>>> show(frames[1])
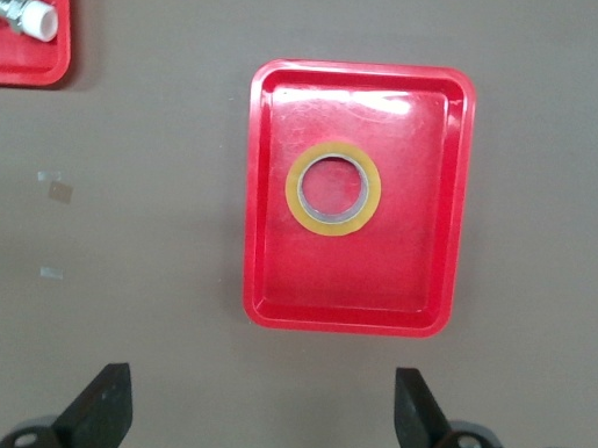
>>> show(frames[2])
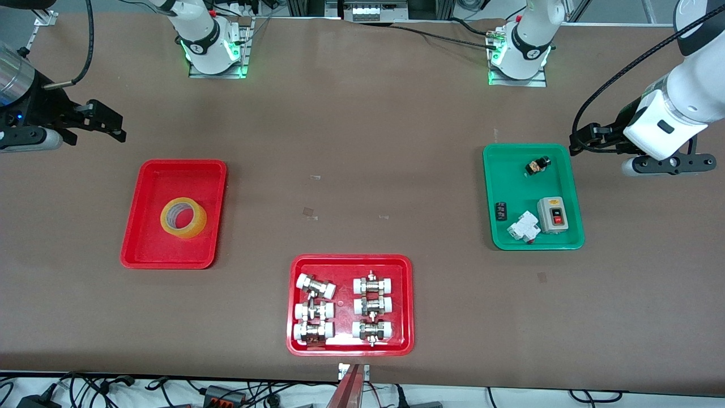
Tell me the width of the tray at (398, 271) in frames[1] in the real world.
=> Approximately 26.3 centimetres
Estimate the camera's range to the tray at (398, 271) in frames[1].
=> Approximately 58.6 centimetres
